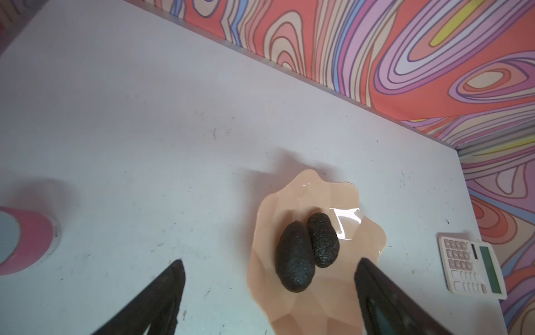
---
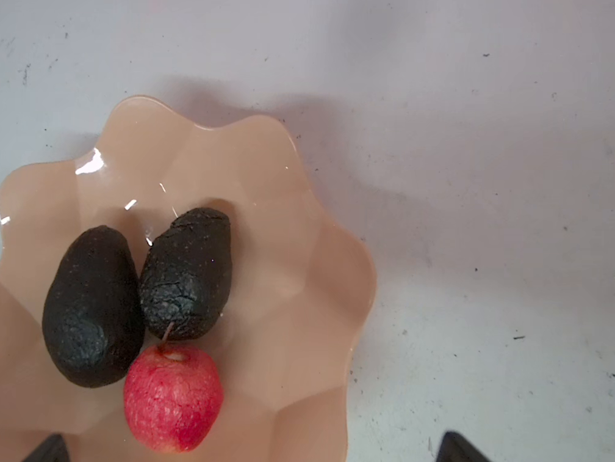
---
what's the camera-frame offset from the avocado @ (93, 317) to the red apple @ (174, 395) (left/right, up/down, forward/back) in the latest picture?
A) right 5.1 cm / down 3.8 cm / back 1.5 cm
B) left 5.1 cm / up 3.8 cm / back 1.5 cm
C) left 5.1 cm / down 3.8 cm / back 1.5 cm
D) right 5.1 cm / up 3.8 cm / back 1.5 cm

A

